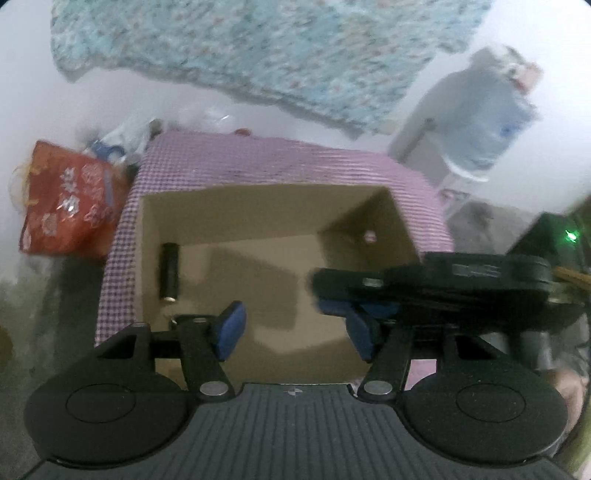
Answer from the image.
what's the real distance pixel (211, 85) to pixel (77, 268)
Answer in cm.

75

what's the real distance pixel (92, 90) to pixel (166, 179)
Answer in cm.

72

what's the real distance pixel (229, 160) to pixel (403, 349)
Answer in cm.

43

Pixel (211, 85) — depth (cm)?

78

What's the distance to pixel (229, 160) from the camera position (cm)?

44

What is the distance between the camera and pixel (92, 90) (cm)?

66

